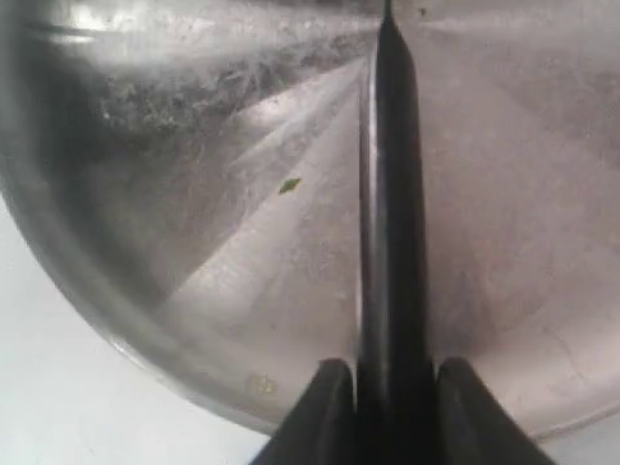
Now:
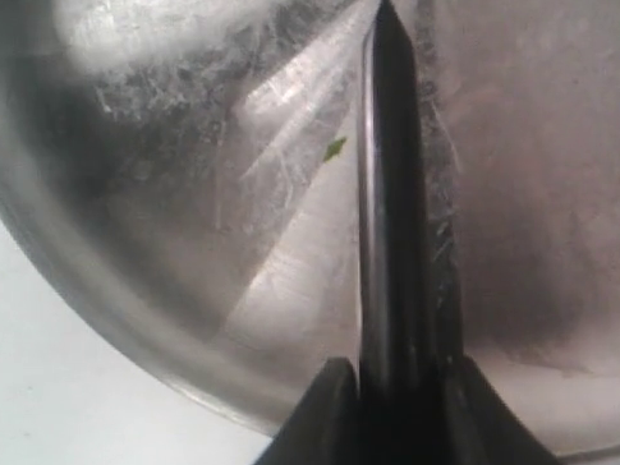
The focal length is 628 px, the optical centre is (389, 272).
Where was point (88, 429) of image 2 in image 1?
[33, 388]
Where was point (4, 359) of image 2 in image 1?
out of view
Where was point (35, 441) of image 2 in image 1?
out of view
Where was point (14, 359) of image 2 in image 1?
out of view
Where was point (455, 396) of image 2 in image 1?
on the gripper
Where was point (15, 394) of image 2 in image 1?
out of view
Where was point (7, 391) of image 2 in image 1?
out of view
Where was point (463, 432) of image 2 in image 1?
on the gripper
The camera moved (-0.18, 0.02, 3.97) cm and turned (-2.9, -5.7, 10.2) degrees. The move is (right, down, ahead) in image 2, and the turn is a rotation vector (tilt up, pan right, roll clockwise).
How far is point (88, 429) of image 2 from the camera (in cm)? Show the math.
Same point in image 1: (33, 388)
Lens distortion: small
Without the rotation = (33, 388) rotated by (2.9, 5.7, -10.2) degrees = (136, 403)
Shift in x = 136 - 88 = 48 px
Pixels from centre = 136 - 389 = -253 px
Depth = (focal length * move right - pixels from centre * move ahead) / shift = (628 * (-0.18) - (-253) * 3.97) / 48 = (-113.04 - (-1004.41)) / 48 = 891.37 / 48 = 18.6 cm
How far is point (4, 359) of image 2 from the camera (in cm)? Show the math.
Same point in image 1: out of view, so can't triangulate
Depth by eye ~ 19.2 cm
